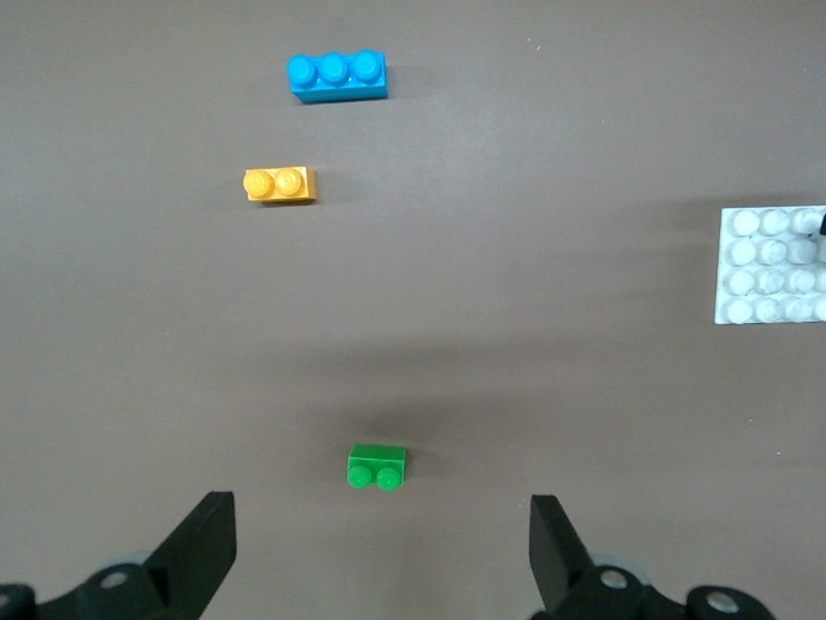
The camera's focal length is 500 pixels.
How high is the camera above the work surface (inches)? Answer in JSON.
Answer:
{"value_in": 21.9}
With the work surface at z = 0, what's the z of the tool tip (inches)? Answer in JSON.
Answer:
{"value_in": 16.0}
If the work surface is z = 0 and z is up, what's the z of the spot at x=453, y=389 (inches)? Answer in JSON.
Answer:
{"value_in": 0.0}
